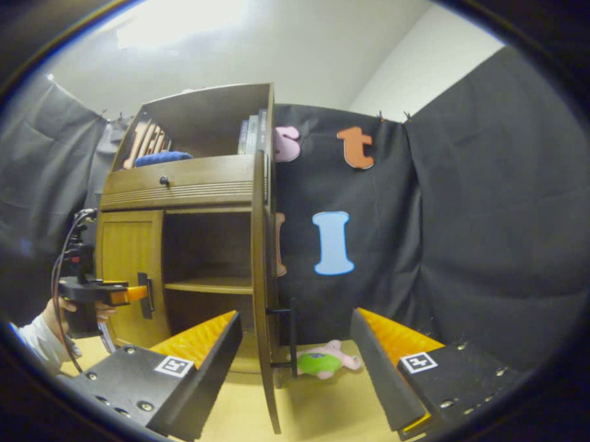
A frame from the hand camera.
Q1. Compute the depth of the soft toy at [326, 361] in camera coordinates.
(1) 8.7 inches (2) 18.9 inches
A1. (2)

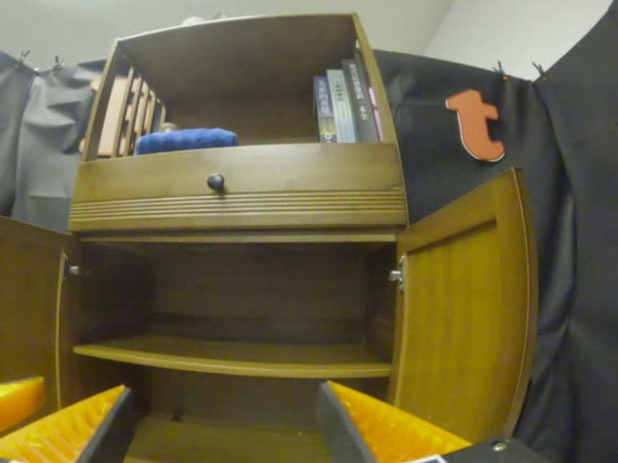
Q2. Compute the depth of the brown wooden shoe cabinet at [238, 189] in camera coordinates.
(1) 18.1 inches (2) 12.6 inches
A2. (1)

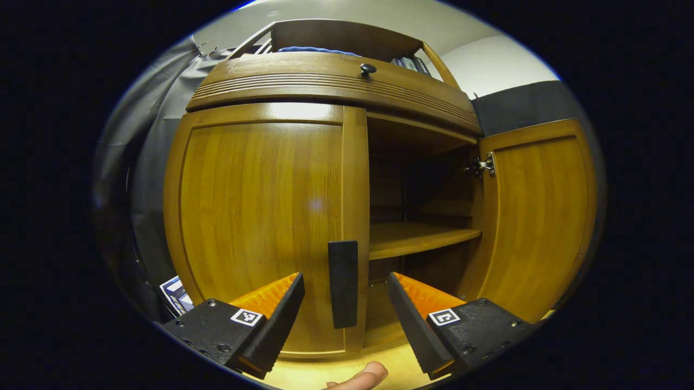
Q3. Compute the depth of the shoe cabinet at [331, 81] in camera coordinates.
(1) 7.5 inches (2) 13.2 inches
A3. (1)

